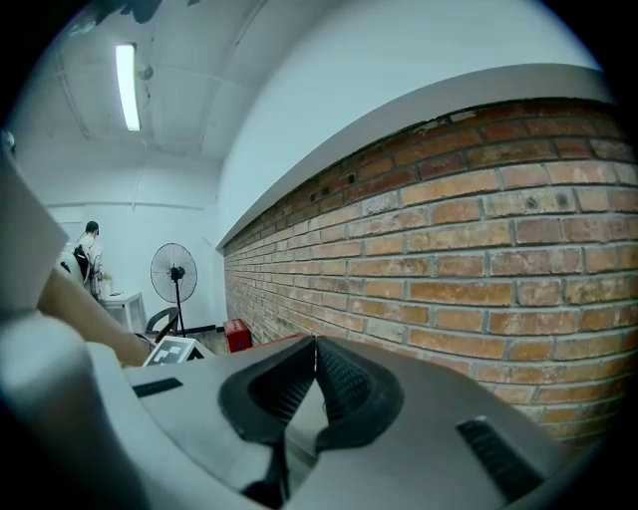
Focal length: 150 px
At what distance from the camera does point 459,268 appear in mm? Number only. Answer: 246
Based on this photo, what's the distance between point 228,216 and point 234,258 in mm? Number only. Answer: 526
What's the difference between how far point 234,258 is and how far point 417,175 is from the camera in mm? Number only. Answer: 1260
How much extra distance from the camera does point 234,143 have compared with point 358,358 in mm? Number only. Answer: 1411
